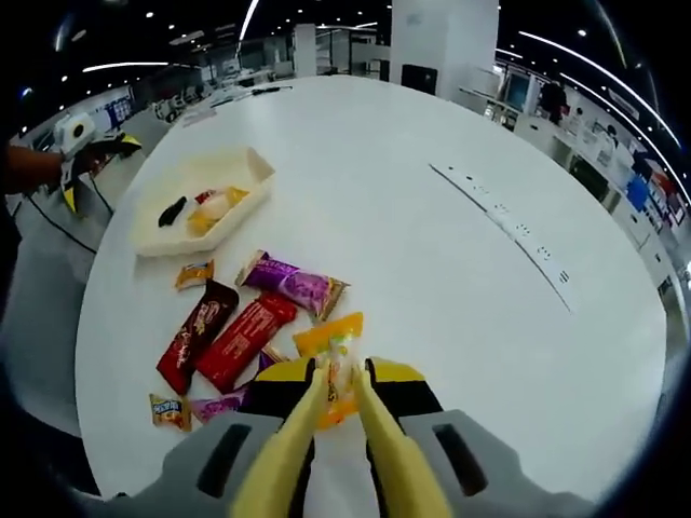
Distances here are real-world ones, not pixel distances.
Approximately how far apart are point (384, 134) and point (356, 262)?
1.077 feet

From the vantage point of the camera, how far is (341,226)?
0.23 meters

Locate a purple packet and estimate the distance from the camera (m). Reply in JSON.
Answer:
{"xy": [292, 283], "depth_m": 0.166}

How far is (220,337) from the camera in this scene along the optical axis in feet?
0.47

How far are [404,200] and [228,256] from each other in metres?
0.20

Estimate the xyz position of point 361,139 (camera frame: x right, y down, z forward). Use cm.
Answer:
(3.4, -22.1, 37.5)

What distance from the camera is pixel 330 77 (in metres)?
1.22

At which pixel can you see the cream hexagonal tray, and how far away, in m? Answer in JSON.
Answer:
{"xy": [255, 164], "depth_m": 0.281}

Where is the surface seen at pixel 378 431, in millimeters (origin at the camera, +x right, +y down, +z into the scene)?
(11, 54, 57)

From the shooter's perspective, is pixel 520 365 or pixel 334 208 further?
pixel 334 208

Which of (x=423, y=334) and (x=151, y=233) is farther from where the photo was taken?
(x=151, y=233)

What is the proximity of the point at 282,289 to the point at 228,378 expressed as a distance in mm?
77

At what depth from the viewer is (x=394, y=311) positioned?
16.9 centimetres

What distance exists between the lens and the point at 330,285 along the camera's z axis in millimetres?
169

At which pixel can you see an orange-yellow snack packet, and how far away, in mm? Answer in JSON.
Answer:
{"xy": [330, 337], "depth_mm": 136}

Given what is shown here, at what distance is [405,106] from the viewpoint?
586mm

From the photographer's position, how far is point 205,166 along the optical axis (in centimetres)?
29.9

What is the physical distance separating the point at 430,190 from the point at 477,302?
0.533ft

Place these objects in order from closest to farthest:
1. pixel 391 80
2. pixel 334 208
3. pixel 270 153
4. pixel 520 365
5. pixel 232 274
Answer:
pixel 520 365
pixel 232 274
pixel 334 208
pixel 270 153
pixel 391 80

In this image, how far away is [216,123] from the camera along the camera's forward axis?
1.796 feet
